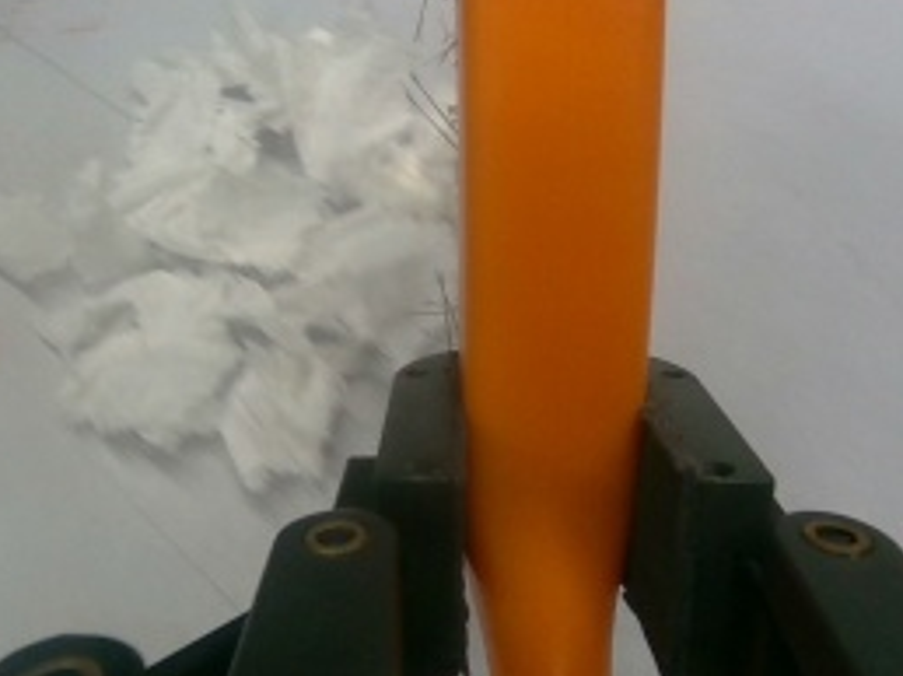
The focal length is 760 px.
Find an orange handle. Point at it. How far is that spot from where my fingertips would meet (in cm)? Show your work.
Where the fingertips would meet: pixel (531, 418), depth ≈ 11.2 cm
Orange handle: pixel (561, 12), depth ≈ 7.9 cm
Ahead = object depth - fingertip depth = 7.9 - 11.2 = -3.3 cm
Right of the fingertips ≈ 0.1 cm
Down from the fingertips ≈ -4.4 cm
Distance = sqrt(ahead^2 + right^2 + down^2) = sqrt((-3.3)^2 + 0.1^2 + (-4.4)^2) = 5.5 cm
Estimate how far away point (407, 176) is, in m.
0.241
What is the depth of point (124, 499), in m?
0.204
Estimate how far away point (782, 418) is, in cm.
19.1
